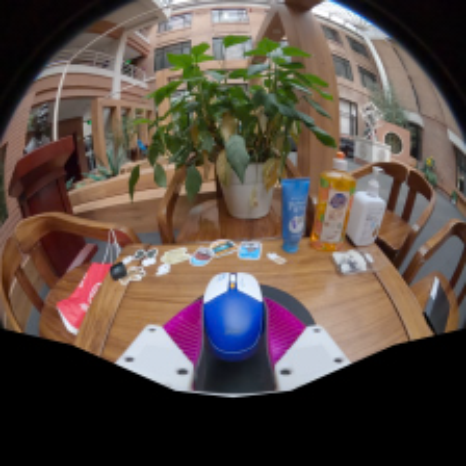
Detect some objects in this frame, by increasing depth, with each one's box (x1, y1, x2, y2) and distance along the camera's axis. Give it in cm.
- orange liquid soap bottle: [310, 152, 356, 252], 29.9 cm
- clear plastic packet: [333, 250, 374, 275], 32.3 cm
- white pump bottle: [345, 166, 387, 245], 32.8 cm
- blue tube: [281, 179, 310, 254], 32.9 cm
- sticker: [119, 266, 146, 285], 34.5 cm
- sticker: [156, 264, 171, 277], 35.9 cm
- sticker: [266, 252, 287, 264], 37.2 cm
- sticker: [189, 248, 214, 266], 38.9 cm
- sticker: [160, 248, 189, 264], 39.8 cm
- sticker: [237, 241, 262, 260], 40.3 cm
- sticker: [210, 239, 237, 258], 41.8 cm
- wooden chair: [158, 160, 314, 243], 86.0 cm

